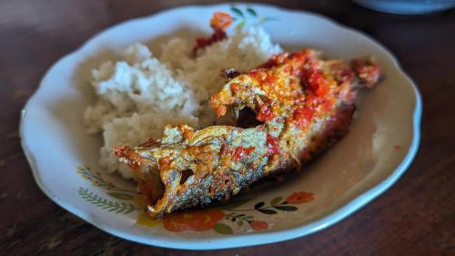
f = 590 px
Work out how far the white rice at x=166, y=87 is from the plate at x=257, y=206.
10cm
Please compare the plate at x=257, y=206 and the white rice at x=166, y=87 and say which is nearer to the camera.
The closer one is the plate.
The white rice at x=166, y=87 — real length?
I'd say 13cm.
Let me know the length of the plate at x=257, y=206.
Roughly 22cm at its longest.
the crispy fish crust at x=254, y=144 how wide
About 6cm, judging by the image.
